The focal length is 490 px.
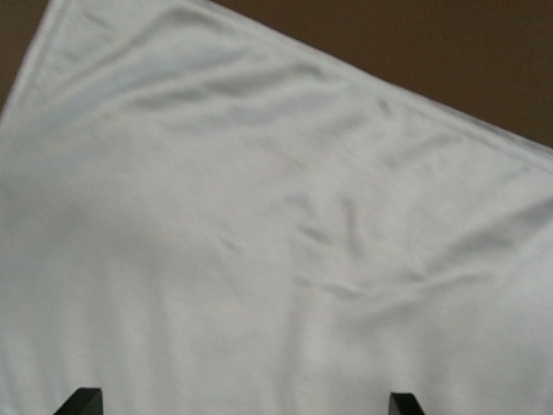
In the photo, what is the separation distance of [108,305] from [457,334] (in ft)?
0.858

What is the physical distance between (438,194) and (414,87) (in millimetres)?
80

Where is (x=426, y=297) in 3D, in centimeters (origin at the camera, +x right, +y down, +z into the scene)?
(11.1, 6.7, 35.4)

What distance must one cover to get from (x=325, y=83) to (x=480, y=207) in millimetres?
145

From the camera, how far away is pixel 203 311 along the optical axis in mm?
362

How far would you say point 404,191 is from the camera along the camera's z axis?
1.166 ft

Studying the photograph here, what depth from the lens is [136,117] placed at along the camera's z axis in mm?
364

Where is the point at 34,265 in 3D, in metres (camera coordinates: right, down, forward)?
(-0.184, 0.044, 0.367)

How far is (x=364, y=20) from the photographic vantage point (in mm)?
357

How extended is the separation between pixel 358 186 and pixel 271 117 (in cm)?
8.1

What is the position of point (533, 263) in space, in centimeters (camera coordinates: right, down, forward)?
(18.8, 4.1, 35.1)

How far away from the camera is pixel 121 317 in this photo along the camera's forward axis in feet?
1.195

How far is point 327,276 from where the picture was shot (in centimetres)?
35.8

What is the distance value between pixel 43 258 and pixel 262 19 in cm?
24.3

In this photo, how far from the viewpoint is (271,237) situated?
360 millimetres

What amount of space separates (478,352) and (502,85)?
196mm

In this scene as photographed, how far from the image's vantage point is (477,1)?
354 mm

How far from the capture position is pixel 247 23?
36.0 centimetres
